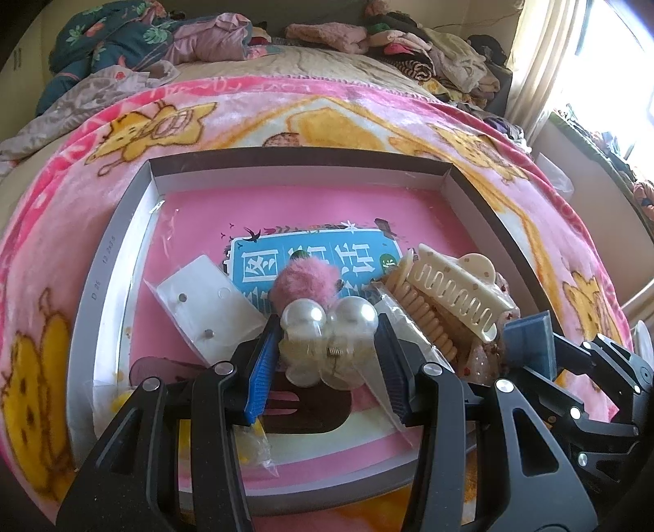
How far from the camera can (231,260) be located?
158mm

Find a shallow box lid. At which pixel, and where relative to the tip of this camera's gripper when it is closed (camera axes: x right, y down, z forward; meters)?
[115, 246], offset (-0.136, -0.044, -0.010)

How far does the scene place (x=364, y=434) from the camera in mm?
105

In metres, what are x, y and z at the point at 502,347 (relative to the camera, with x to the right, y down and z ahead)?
(0.105, 0.051, 0.116)

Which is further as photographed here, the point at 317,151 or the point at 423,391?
the point at 317,151

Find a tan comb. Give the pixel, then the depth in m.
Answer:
(425,315), 0.139 m

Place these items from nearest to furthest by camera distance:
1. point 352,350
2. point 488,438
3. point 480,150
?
point 488,438
point 352,350
point 480,150

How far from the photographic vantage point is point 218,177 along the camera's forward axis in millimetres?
193

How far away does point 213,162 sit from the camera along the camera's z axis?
18.5 centimetres

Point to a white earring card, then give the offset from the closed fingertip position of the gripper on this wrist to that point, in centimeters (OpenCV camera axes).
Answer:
(204, 303), offset (-6.5, -1.2, -0.8)

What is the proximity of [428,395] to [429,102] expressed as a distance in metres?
0.717

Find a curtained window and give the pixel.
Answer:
(572, 61)

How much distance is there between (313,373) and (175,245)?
0.132 metres

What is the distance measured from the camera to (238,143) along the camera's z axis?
0.251 meters

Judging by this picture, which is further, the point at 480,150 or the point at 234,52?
the point at 234,52

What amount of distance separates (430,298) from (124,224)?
0.687ft

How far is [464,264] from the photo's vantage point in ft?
0.502

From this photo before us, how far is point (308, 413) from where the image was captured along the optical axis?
0.099 metres

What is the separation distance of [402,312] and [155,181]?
0.219 meters

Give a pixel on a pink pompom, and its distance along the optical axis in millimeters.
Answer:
[305, 278], 120 millimeters

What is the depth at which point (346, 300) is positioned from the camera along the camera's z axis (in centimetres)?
11.1

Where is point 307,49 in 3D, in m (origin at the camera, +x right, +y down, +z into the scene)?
(-0.104, -1.138, 1.001)
